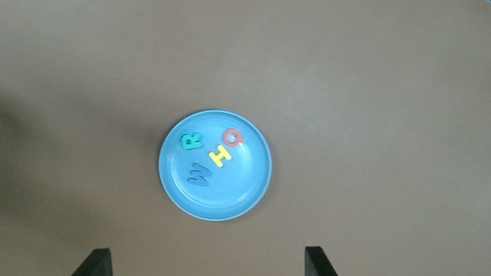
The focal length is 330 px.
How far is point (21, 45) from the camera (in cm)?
58.8
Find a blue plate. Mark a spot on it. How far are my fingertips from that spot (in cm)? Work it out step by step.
Where the fingertips would meet: at (209, 251), depth ≈ 16.4 cm
Blue plate: at (237, 191), depth ≈ 59.7 cm
Forward = object depth - fingertip depth = 59.7 - 16.4 = 43.3 cm
Right of the fingertips ≈ 2.3 cm
Down from the fingertips ≈ 4.8 cm
Straight-line distance = √(forward² + right² + down²) = √(43.3² + 2.3² + 4.8²) = 43.6 cm
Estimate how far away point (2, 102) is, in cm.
59.7
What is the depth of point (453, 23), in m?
0.571
